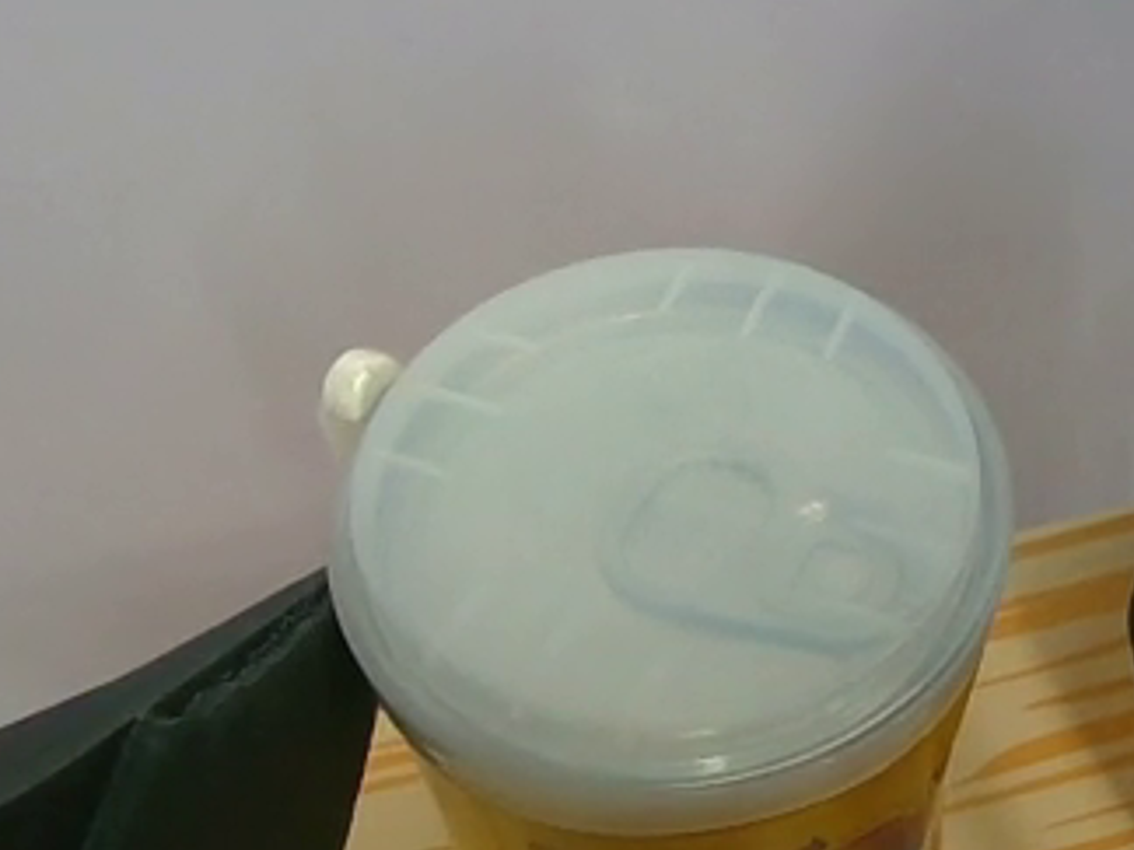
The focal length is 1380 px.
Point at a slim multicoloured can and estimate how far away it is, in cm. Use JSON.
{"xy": [666, 575], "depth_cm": 12.9}
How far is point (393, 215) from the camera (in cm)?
36.1
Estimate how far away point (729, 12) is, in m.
0.351
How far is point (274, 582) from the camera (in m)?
0.433
